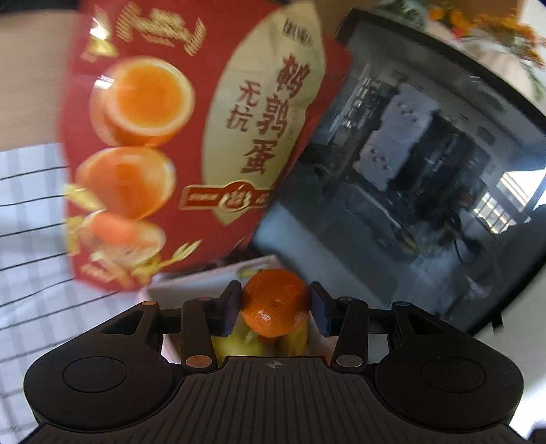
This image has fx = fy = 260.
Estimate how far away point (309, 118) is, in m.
0.278
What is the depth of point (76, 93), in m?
0.131
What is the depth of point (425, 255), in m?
0.367
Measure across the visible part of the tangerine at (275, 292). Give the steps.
Real span ≈ 3.8 cm
Edge pixels: (275, 268), (275, 337)
Span in the image = 337 − 268 = 69 px
